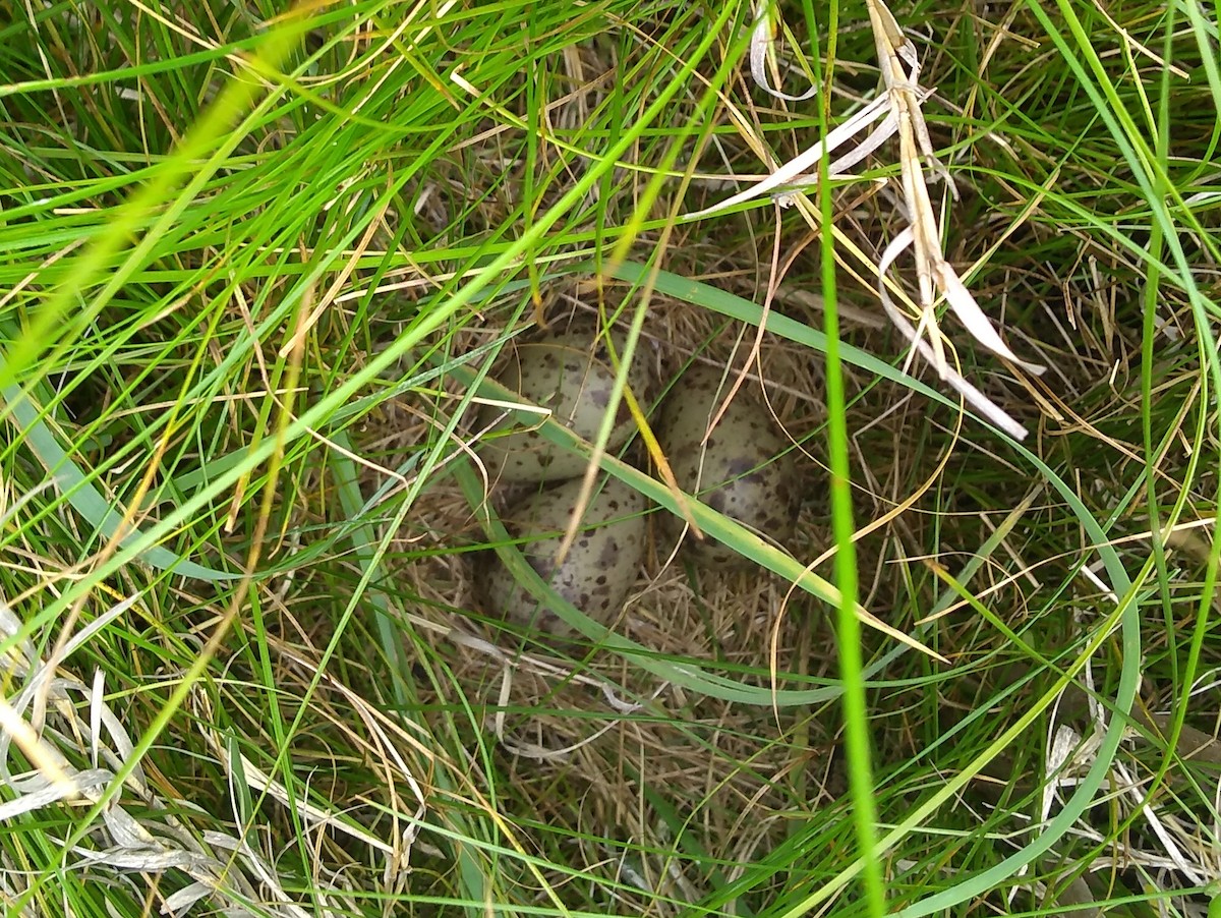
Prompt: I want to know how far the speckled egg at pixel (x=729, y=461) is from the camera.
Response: 325 mm

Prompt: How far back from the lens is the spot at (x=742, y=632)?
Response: 355 mm

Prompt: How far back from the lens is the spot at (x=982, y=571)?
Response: 324 mm

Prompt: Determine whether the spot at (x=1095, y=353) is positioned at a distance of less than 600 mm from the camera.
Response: yes

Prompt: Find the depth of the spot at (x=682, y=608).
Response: 356 mm

